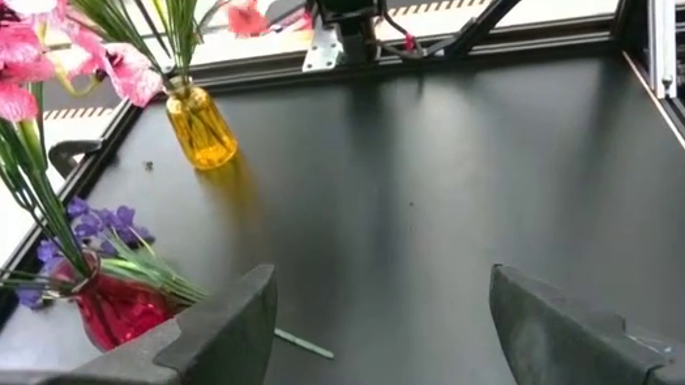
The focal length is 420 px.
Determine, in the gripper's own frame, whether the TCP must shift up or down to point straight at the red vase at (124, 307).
Down.
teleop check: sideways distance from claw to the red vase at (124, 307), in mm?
Left by 201 millimetres.
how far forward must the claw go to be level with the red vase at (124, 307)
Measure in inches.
8.4 inches.
